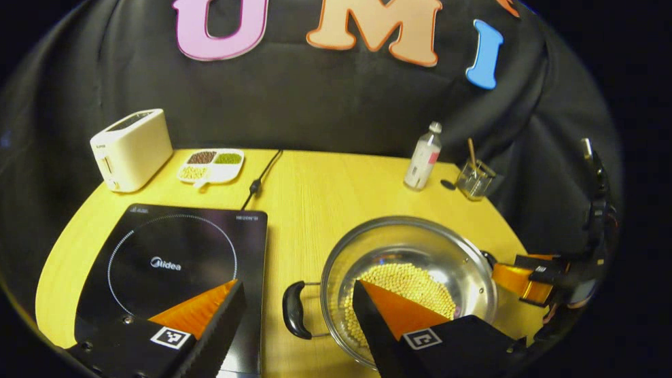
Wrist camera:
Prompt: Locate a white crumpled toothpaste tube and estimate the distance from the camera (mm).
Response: I don't see the white crumpled toothpaste tube anywhere in the frame.

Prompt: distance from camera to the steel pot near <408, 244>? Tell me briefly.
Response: The depth is 315 millimetres.

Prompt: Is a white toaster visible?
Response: yes

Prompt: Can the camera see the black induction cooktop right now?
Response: yes

